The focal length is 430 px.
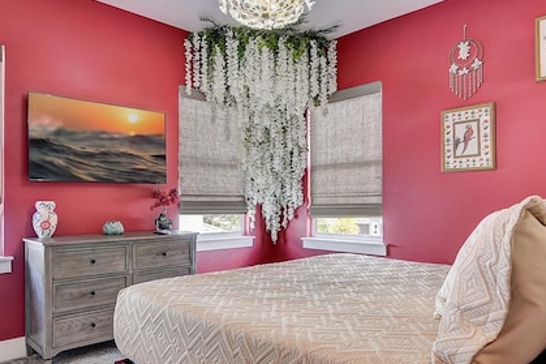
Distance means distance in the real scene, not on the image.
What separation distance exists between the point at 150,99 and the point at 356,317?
301 centimetres

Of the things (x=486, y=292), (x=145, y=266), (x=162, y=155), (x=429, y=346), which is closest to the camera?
(x=486, y=292)

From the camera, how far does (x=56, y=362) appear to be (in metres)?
2.91

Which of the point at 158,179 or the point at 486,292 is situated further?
the point at 158,179

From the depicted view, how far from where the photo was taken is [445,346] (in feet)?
3.43

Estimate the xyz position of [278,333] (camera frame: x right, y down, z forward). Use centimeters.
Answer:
(2, 51, 141)

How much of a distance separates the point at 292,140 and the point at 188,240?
165cm

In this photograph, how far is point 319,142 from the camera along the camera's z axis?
4.52m

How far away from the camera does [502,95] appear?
3.32 m

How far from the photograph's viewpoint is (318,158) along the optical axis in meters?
4.51

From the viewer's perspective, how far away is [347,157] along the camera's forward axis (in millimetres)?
4288

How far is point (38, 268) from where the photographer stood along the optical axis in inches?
113

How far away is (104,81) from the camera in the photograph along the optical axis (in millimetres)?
3630

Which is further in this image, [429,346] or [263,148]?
[263,148]

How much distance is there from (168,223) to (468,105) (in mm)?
2675

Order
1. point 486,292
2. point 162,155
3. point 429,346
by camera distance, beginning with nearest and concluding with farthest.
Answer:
point 486,292 < point 429,346 < point 162,155

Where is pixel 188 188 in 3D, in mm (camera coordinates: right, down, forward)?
(-820, 67, 4118)

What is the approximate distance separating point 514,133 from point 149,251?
292 centimetres

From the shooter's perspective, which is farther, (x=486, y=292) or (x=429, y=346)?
(x=429, y=346)

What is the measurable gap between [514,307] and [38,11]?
363 centimetres

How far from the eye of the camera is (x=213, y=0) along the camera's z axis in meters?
3.58

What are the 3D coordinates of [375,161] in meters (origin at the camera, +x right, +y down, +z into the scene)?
(0.97, -0.19, 4.07)

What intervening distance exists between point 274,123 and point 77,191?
6.65 ft
